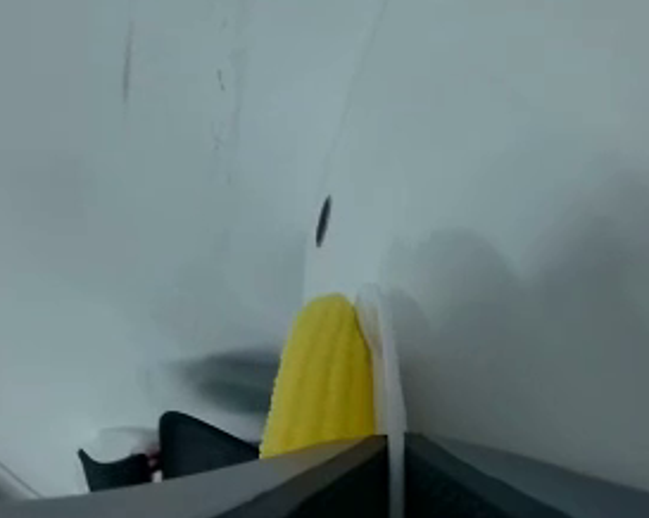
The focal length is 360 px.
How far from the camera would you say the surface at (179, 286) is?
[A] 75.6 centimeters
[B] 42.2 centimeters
[A] 75.6 centimeters
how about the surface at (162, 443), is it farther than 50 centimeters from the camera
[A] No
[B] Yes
[B] Yes
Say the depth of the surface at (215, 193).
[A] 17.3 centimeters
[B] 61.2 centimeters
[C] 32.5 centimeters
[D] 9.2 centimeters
[B] 61.2 centimeters
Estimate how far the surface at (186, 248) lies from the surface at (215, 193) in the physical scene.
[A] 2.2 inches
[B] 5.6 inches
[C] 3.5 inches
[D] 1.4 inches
[B] 5.6 inches
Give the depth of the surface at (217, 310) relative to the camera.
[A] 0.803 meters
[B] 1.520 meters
[A] 0.803 meters
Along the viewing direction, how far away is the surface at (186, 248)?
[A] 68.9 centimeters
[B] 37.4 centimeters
[A] 68.9 centimeters
